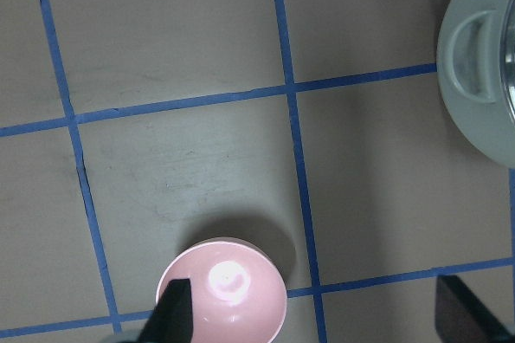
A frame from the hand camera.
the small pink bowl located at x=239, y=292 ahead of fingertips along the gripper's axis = 11.3 in.
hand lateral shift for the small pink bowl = Left: 2.3 in.
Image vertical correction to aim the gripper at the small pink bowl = Down.
